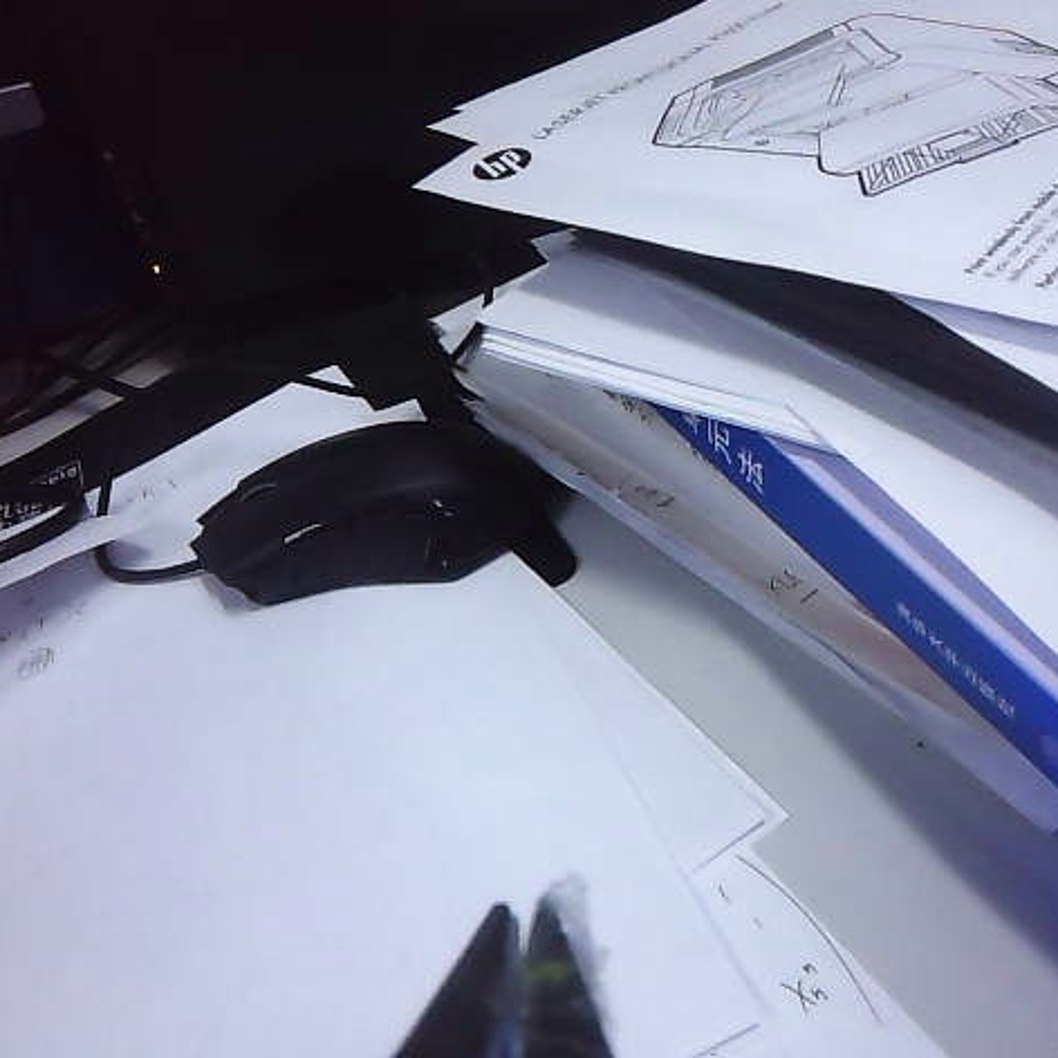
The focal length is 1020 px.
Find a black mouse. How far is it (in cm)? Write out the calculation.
Location: (391, 503)
Edges: (203, 531), (540, 485)
Size in the image = √((540 − 203)² + (531 − 485)²) = 340 px
Physical size ≈ 11.4 cm
Distance from the camera = focal length × physical size / size in the image = 1020 × 11.4 / 340 = 34.2 cm
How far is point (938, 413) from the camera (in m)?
0.230
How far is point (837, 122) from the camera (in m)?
0.300
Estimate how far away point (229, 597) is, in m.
0.349
